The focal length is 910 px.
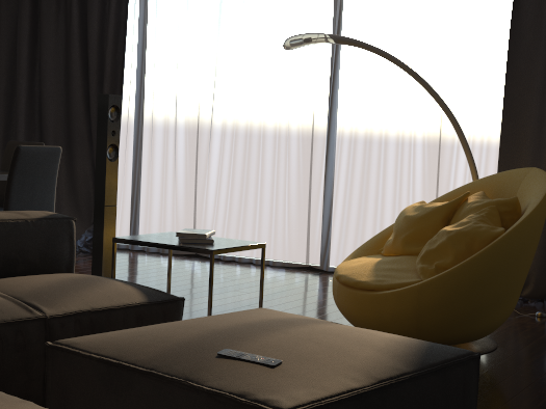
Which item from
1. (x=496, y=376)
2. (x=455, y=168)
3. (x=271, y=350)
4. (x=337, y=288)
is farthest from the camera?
(x=455, y=168)

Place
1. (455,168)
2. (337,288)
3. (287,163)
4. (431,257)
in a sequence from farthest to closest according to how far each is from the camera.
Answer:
(287,163)
(455,168)
(337,288)
(431,257)

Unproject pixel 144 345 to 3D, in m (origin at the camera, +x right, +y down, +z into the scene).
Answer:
(-0.41, 0.45, 2.95)

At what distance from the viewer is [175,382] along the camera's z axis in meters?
2.67

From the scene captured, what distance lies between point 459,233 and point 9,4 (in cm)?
566

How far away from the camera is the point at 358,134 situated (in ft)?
24.2

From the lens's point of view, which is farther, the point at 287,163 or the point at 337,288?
the point at 287,163

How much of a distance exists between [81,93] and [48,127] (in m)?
0.45

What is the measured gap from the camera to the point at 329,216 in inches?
298

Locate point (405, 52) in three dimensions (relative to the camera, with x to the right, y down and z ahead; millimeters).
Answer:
(1052, -1213, 7206)

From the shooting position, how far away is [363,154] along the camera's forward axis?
741 centimetres

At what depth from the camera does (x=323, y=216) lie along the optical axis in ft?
24.7

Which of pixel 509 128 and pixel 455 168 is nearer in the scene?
pixel 509 128

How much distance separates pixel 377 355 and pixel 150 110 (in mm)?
5739

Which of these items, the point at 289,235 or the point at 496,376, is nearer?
the point at 496,376

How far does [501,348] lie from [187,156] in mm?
3946

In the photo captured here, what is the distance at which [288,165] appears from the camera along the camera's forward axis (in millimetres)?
7637

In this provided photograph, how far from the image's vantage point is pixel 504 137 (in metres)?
6.49

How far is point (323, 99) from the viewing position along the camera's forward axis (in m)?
7.53

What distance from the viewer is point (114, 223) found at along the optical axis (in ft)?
16.1

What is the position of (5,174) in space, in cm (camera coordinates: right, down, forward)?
(-172, -19, 609)

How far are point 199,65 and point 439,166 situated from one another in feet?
7.65

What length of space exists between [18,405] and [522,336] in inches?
144
